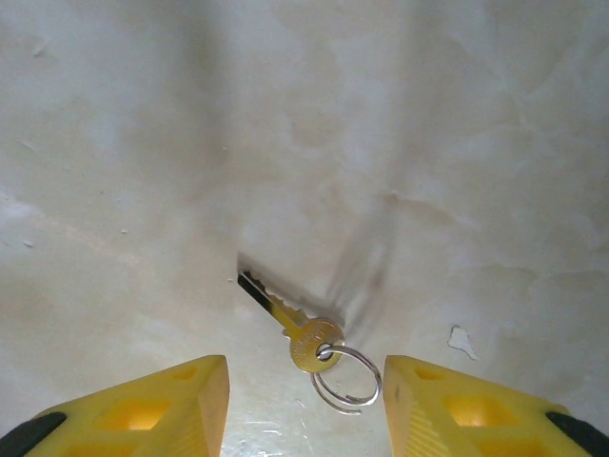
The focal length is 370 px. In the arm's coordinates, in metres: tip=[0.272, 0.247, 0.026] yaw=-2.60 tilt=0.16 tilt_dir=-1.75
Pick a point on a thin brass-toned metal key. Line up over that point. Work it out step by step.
Thin brass-toned metal key: pixel (296, 328)
Where the gripper would land: (306, 345)
Gap right in the image ≈ -0.003 m
Gap up in the image ≈ 0.005 m
Image right, in the arm's axes = (cos(yaw), sin(yaw)) = (cos(-2.60), sin(-2.60)) = (-0.857, -0.516)
Image up, in the arm's axes = (-sin(yaw), cos(yaw)) = (0.516, -0.857)
Move = gap right · image right + gap up · image up = -0.003 · (-0.857, -0.516) + 0.005 · (0.516, -0.857) = (0.005, -0.003) m
New position = tip + move = (0.272, 0.247) + (0.005, -0.003) = (0.277, 0.244) m
Distance to move = √(0.005² + (-0.003)²) = 0.006 m
Lined up already (within 0.02 m)? 0.006 < 0.02, so yes
